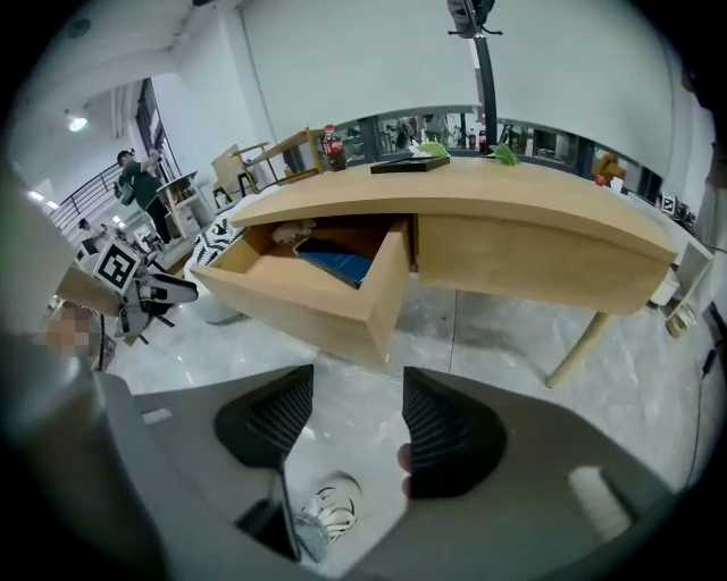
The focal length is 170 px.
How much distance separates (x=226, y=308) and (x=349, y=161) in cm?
142.3

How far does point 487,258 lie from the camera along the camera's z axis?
162 mm

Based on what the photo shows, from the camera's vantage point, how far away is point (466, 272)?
0.621 feet

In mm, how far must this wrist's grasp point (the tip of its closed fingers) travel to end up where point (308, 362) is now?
478

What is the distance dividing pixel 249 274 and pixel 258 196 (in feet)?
3.06

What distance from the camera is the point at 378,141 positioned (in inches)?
44.94

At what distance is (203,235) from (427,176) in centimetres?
106.0

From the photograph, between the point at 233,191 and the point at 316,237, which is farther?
the point at 233,191

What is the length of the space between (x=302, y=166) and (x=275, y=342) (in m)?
1.85

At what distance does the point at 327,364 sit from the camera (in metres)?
0.49

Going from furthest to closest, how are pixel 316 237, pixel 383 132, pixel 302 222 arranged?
1. pixel 383 132
2. pixel 302 222
3. pixel 316 237

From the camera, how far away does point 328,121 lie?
41.16 inches

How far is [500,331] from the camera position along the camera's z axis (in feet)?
1.42

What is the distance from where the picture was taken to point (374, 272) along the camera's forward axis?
0.455ft

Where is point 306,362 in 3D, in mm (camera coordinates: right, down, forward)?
(-170, 266, 509)

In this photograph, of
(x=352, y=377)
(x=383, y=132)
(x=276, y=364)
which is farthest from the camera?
(x=383, y=132)

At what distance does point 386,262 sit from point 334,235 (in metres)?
0.20

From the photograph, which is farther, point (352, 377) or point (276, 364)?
point (276, 364)

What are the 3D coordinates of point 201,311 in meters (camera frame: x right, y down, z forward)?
(-0.743, 0.149, 0.637)

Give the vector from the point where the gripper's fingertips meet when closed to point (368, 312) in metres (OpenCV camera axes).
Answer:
(0.013, -0.031, 0.007)

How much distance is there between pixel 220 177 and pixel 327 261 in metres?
2.43

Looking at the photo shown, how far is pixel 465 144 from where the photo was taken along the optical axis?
3.122 feet

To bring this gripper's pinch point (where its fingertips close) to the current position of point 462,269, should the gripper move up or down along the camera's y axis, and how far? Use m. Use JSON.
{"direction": "up", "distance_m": 0.066}

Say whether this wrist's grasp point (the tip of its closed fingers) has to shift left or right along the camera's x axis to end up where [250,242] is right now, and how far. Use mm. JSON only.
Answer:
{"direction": "left", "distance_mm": 231}

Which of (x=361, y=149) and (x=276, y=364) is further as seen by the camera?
(x=361, y=149)

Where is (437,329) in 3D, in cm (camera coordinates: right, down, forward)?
(24.7, 15.6, 49.9)

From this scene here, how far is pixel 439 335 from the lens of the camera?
485mm
